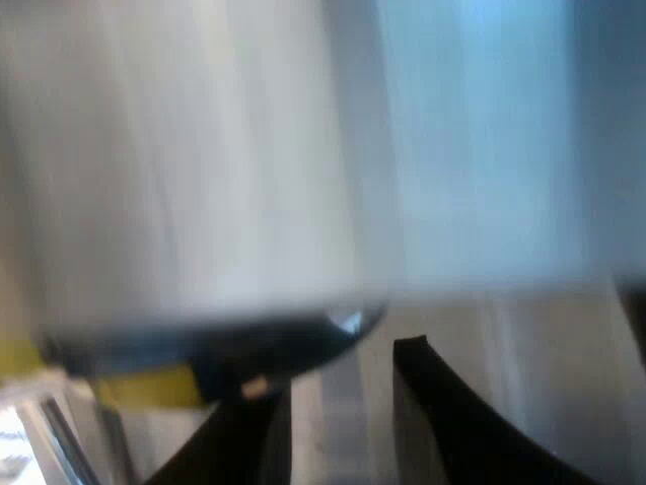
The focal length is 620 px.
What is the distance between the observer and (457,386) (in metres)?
0.088

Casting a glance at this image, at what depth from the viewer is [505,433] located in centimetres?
7.6

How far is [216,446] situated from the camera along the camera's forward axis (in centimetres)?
7.9

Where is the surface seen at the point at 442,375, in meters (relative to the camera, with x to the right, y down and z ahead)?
(0.018, 0.020, 0.091)

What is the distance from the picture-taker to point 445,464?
0.072m

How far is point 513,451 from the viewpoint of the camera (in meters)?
0.073

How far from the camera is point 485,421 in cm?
7.9

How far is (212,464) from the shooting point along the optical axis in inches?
2.94

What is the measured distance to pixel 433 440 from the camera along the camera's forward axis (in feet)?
0.256

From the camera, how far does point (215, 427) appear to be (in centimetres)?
8.4
